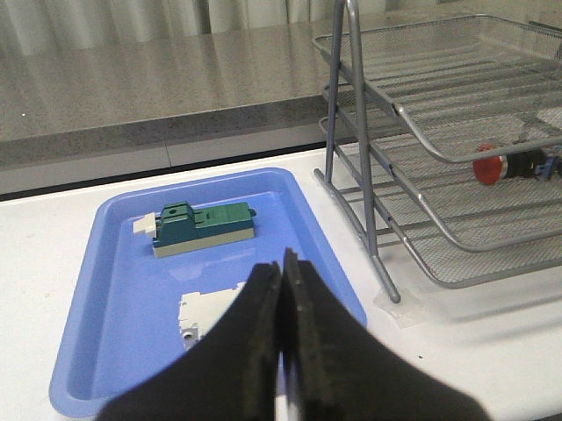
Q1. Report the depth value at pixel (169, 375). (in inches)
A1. 2.7 in

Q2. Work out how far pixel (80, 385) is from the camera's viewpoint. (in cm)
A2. 35.3 cm

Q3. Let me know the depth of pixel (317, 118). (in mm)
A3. 711 mm

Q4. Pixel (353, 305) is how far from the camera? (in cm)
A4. 38.4 cm

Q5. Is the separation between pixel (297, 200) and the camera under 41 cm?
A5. no

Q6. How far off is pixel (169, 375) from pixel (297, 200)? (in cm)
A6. 47.7 cm

